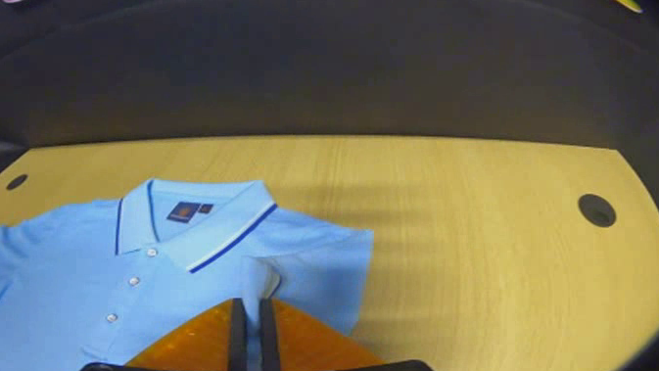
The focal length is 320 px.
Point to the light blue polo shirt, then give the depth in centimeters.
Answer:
(82, 300), 20.8 centimeters

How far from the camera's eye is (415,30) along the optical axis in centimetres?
25.3

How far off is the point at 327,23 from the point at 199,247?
0.262m

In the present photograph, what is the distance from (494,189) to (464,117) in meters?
0.108

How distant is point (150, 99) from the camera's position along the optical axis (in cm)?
34.3

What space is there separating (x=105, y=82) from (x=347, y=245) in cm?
36.5

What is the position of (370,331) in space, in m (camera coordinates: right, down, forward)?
(0.036, 0.120, 0.207)

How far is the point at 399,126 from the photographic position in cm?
38.6

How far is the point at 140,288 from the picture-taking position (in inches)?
8.85

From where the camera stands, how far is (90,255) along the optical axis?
9.83 inches

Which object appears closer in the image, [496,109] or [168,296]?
[168,296]

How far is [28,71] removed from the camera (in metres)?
0.248

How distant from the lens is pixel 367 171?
13.74 inches

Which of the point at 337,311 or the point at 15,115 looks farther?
the point at 15,115

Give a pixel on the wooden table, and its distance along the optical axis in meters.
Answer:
[483, 290], 0.225 meters

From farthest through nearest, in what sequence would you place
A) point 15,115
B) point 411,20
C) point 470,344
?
point 15,115, point 411,20, point 470,344

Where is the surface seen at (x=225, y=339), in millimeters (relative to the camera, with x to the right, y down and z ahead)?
(-34, 63, 95)

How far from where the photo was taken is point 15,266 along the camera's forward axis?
0.219 meters

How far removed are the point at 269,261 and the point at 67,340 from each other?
0.708 feet
